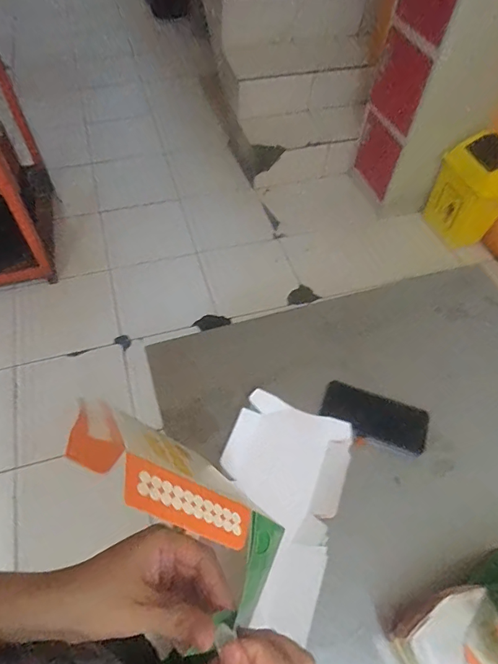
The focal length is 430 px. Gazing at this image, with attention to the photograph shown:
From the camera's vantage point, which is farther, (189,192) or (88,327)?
(189,192)

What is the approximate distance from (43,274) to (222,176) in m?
0.897

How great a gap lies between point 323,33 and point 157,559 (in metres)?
1.832

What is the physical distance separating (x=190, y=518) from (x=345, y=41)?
1.831 meters

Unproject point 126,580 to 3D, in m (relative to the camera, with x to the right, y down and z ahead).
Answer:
(-0.091, 0.185, 0.318)

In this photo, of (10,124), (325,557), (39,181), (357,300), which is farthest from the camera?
(39,181)

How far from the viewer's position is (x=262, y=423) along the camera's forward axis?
645mm

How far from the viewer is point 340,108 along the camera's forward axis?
1684 millimetres

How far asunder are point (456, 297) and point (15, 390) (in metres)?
1.430

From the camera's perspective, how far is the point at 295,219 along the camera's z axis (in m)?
1.860

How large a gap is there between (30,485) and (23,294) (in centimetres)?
78.7

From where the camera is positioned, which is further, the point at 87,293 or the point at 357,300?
the point at 87,293

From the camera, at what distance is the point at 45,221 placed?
1.910 metres

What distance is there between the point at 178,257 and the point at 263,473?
54.75 inches

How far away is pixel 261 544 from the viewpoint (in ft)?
1.047

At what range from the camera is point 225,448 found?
62.0 cm

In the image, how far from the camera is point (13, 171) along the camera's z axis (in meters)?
1.630

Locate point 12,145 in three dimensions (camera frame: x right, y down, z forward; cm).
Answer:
(-83.3, -65.8, 150.5)

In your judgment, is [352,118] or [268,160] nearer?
[352,118]

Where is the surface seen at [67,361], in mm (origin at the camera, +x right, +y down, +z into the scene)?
(-649, 105, 1531)

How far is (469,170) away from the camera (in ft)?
4.881

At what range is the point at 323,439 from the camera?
645 mm

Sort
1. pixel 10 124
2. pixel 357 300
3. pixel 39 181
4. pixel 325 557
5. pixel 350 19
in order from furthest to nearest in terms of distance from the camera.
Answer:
pixel 39 181 → pixel 350 19 → pixel 10 124 → pixel 357 300 → pixel 325 557
